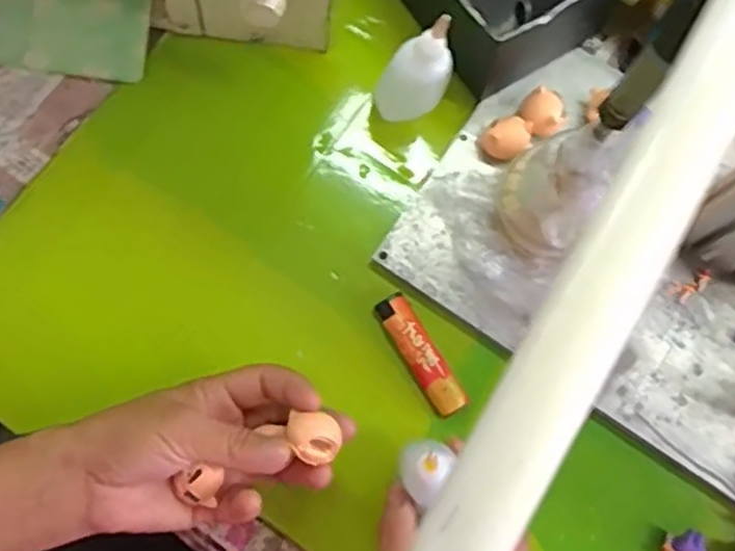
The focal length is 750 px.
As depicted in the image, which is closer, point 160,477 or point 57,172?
point 160,477

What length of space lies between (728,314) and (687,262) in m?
0.041

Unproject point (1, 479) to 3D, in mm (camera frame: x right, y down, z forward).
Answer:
(-181, 101, 359)

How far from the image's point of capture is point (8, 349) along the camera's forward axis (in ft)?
1.501

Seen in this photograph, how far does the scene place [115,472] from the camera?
36.4 centimetres

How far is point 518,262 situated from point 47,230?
299 mm

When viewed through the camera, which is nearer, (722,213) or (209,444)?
(209,444)

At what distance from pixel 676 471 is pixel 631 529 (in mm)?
44

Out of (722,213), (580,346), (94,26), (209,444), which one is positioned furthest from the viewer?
(94,26)

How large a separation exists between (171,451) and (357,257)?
0.179m

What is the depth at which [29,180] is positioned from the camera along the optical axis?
0.475 m

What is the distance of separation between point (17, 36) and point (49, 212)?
0.124 meters

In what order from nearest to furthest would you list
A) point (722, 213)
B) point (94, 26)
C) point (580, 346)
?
1. point (580, 346)
2. point (722, 213)
3. point (94, 26)

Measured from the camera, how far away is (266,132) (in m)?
0.494

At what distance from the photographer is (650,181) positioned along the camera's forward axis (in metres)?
0.179

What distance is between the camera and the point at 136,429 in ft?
1.209

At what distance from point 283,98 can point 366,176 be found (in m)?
0.078

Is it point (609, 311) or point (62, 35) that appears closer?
point (609, 311)

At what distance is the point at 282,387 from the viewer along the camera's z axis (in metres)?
0.396

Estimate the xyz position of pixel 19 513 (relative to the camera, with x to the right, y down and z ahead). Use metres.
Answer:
(-0.173, 0.118, 0.361)

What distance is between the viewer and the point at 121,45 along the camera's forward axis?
486 millimetres

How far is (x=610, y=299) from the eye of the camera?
175 millimetres

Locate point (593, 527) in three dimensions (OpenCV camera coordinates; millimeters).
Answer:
(134, 151, 455)
